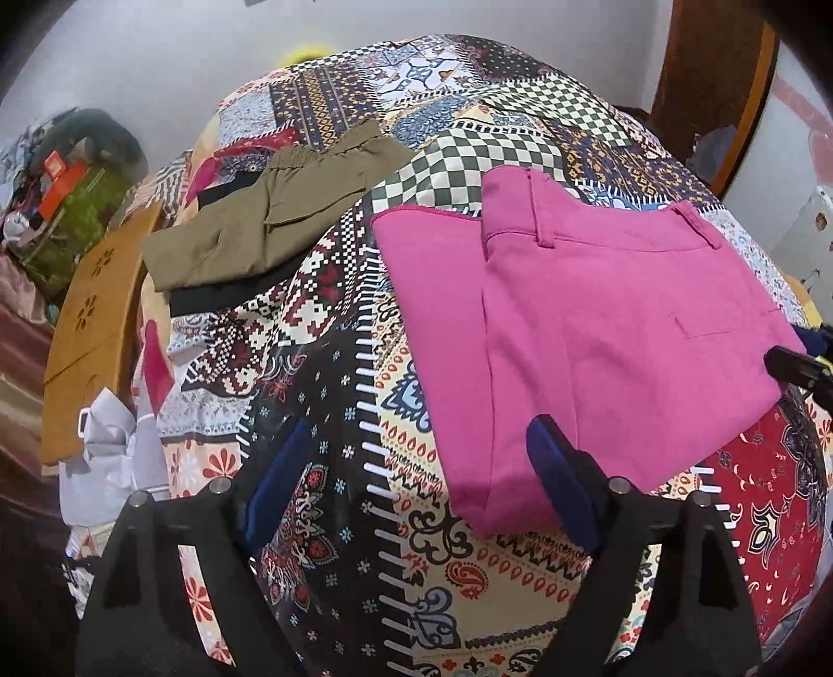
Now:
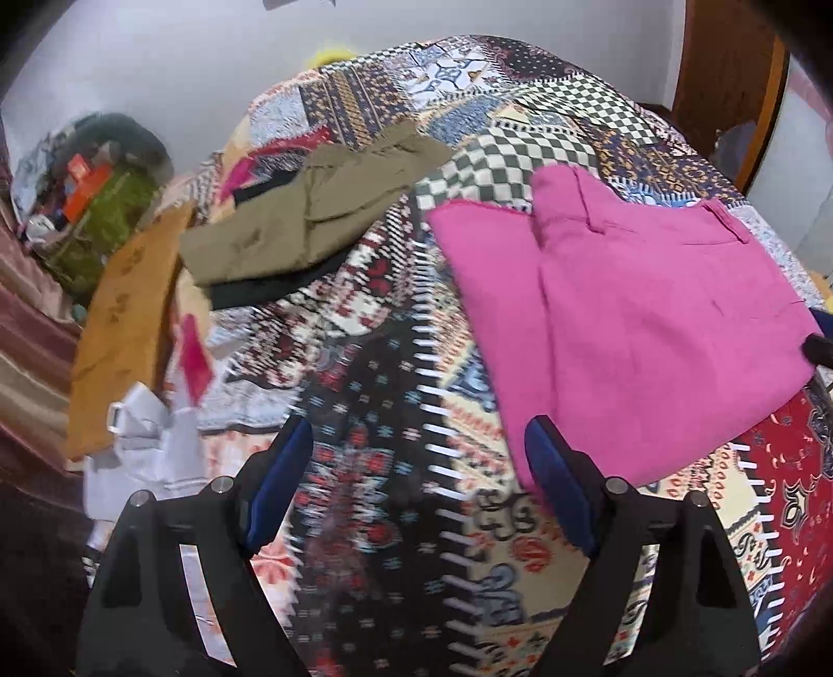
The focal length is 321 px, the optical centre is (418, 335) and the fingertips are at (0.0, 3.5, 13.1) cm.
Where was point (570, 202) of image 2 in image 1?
[520, 207]
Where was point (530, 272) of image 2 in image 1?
[475, 281]
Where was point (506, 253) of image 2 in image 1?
[452, 261]
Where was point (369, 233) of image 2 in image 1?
[323, 238]
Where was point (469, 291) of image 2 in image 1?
[411, 302]
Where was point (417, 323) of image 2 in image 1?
[359, 335]
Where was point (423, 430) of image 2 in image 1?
[358, 448]
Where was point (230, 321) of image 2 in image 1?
[189, 327]
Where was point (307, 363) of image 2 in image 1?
[260, 371]
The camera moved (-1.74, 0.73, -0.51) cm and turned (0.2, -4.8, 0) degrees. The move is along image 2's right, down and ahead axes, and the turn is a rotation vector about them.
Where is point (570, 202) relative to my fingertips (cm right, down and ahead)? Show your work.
Same point in image 1: (520, 207)
Lens distortion: too large to triangulate
Depth ≈ 14.2 cm
Right of the camera ≈ 7.9 cm
Down from the camera ≈ -6.9 cm
From the fingertips = (right, down, depth) - fingertips = (7.9, -6.9, 14.2) - (0.0, 3.5, 13.1) = (7.9, -10.4, 1.1) cm
Between the fingers? no
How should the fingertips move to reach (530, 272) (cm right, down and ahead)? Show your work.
Same point in image 1: (475, 281)
Lens distortion: too large to triangulate
Depth ≈ 14.6 cm
Right of the camera ≈ 5.4 cm
Down from the camera ≈ -3.0 cm
From the fingertips = (right, down, depth) - fingertips = (5.4, -3.0, 14.6) - (0.0, 3.5, 13.1) = (5.4, -6.5, 1.5) cm
Between the fingers? no
